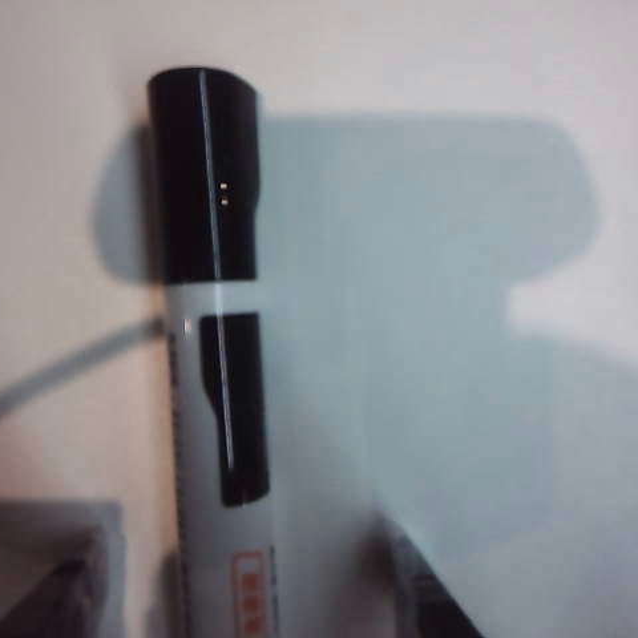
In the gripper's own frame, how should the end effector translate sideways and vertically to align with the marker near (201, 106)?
It's 1 cm to the left and 6 cm up.
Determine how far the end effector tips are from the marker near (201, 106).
It measures 7 cm.
